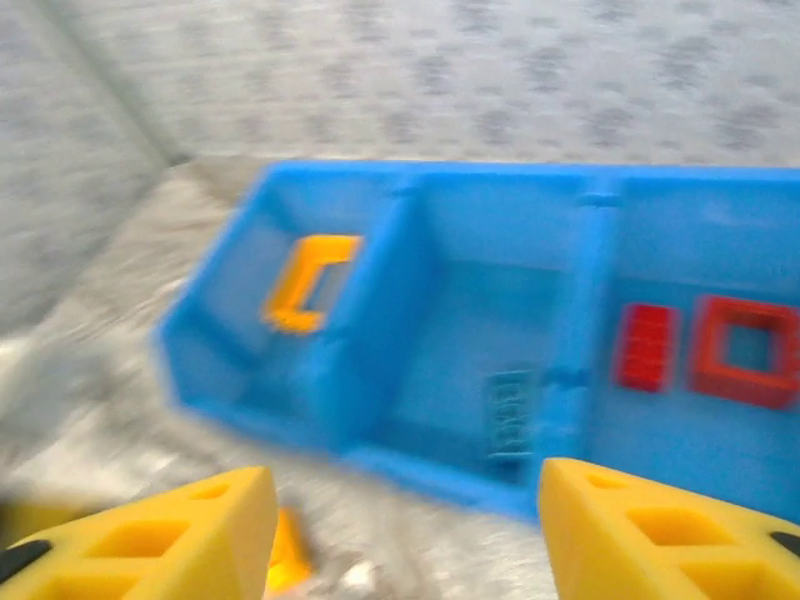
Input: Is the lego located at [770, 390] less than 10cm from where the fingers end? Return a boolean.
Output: false
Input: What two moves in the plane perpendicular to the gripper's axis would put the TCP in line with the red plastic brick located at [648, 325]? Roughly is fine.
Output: 18cm right / 10cm down
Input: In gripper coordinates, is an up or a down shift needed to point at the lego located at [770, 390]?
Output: down
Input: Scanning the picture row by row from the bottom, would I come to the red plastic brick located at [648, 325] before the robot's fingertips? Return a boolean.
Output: false
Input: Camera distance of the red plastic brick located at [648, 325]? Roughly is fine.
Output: 36cm
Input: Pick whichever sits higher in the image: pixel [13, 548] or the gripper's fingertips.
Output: the gripper's fingertips
